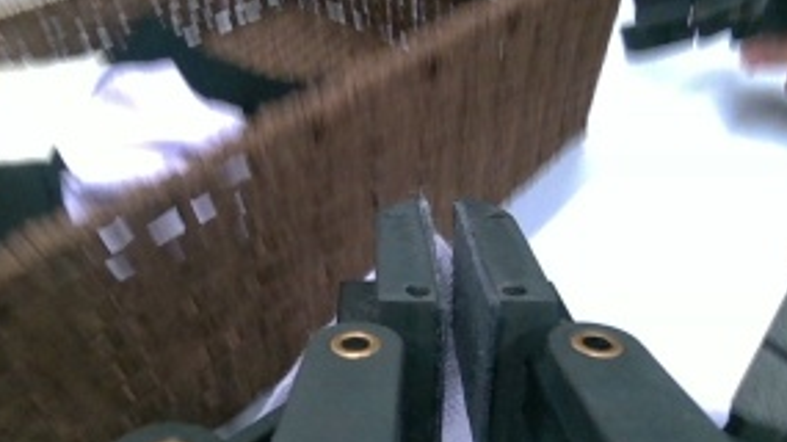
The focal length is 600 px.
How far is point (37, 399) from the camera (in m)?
0.146
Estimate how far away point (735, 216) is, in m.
0.323
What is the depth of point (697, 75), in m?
0.429
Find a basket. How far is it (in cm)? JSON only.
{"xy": [120, 321], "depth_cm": 15.4}
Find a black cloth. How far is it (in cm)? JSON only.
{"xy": [219, 78], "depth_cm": 34.3}
